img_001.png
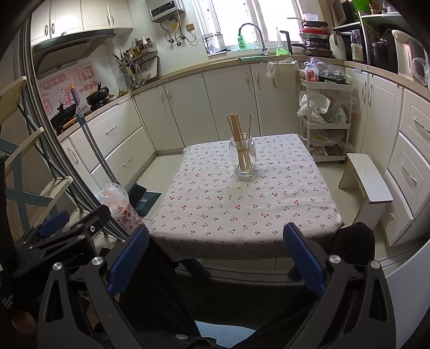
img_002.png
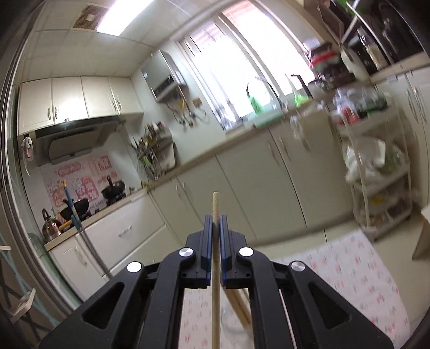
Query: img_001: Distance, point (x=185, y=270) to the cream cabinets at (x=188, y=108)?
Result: 48.7 in
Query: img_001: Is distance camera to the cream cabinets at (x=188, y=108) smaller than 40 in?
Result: no
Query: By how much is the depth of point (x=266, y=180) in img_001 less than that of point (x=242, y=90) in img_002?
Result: 36.7 in
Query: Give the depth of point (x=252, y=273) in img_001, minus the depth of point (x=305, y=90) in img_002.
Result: -14.1 in
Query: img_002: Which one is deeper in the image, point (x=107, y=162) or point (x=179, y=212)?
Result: point (x=107, y=162)
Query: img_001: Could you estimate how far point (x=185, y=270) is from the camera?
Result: 28.8 in
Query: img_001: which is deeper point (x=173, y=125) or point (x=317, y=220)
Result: point (x=173, y=125)
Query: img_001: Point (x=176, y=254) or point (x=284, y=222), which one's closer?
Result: point (x=284, y=222)
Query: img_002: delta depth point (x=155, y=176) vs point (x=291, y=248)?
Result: 34.1 in
